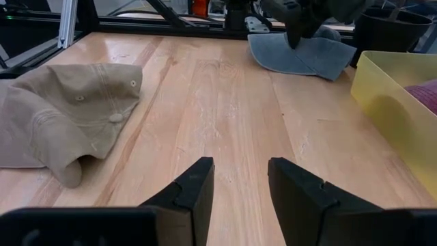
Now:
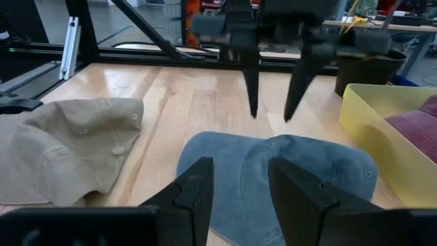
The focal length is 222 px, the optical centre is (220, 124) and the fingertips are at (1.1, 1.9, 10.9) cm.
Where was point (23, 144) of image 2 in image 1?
[14, 107]
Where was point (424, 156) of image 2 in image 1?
out of view
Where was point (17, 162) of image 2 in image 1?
[9, 125]
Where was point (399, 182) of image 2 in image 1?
[412, 154]
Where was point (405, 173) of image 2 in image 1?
[421, 144]
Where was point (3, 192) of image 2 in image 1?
[1, 156]
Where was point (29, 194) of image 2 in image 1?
[23, 158]
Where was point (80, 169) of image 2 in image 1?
[73, 132]
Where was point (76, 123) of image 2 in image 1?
[72, 88]
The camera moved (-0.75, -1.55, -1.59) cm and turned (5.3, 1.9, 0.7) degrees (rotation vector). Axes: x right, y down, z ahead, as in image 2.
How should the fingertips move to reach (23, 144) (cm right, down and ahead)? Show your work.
Same point in image 1: (14, 107)
Lens distortion: small
Corrected for the turn = (14, 107) rotated by (-5.3, -1.9, -0.7) degrees = (0, 130)
Shift in x = 0 - 23 = -23 px
Pixels from centre = 0 - 220 = -220 px
Depth = (focal length × move right - pixels from centre × move ahead) / shift = (222 × (-0.75) - (-220) × (-1.59)) / (-23) = (-166.5 - 349.8) / (-23) = -516.3 / (-23) = 22.4 cm
Right of the camera ≈ -20.1 cm
Down from the camera ≈ 2.0 cm
From the fingertips = (right, down, depth) - fingertips = (-20.1, 2.0, 22.4) - (1.1, 1.9, 10.9) = (-21.2, 0.1, 11.5) cm
Between the fingers? no
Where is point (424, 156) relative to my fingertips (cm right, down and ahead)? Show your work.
Same point in image 1: out of view, so can't triangulate
Estimated depth ≈ 22.7 cm
Right of the camera ≈ 21.2 cm
Down from the camera ≈ 3.2 cm
From the fingertips = (right, down, depth) - fingertips = (21.2, 3.2, 22.7) - (1.1, 1.9, 10.9) = (20.1, 1.3, 11.8) cm
Between the fingers? no
